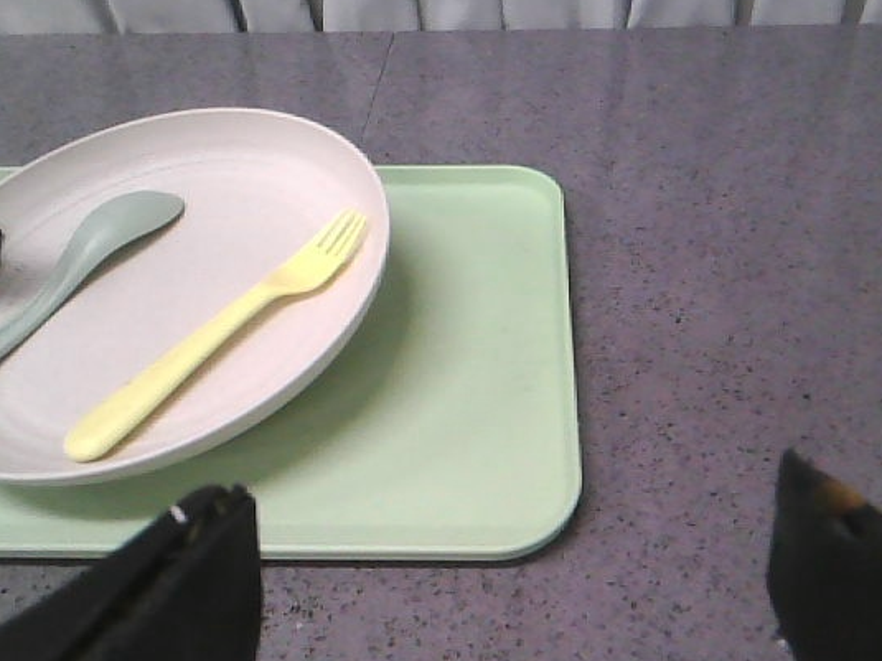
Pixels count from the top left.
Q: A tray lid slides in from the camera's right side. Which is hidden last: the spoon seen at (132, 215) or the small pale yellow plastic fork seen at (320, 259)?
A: The spoon
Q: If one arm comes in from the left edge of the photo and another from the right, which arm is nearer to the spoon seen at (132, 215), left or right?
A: Left
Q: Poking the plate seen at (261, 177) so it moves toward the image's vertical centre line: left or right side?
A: Left
